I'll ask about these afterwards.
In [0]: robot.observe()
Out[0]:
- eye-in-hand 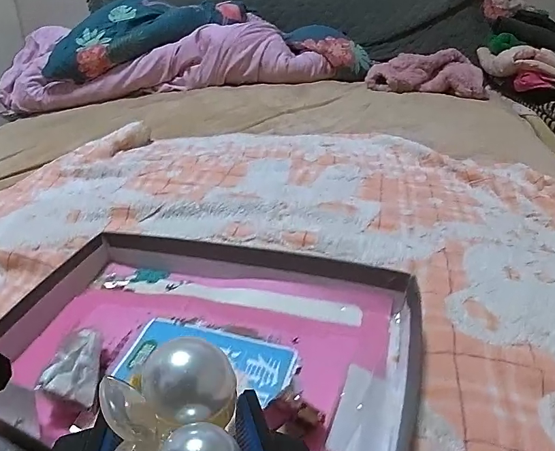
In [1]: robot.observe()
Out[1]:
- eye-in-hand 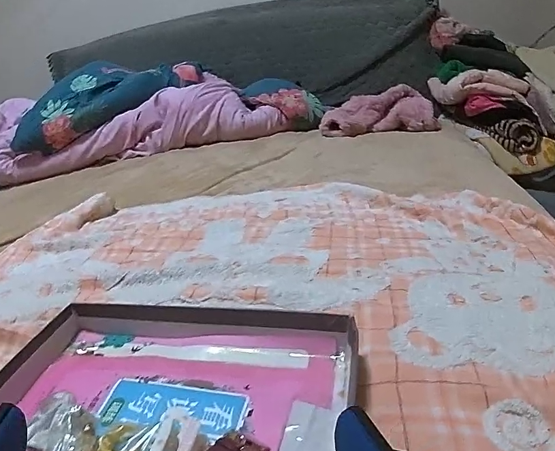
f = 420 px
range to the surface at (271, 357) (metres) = 0.37
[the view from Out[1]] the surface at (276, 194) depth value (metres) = 0.81
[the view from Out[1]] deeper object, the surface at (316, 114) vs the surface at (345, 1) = surface at (345, 1)
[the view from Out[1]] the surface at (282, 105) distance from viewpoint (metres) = 1.54
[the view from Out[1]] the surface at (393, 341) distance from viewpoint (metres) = 0.38
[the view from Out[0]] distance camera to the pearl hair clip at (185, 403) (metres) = 0.09
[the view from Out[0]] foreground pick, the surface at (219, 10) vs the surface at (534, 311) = surface at (534, 311)
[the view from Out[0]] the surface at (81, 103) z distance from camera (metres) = 1.45
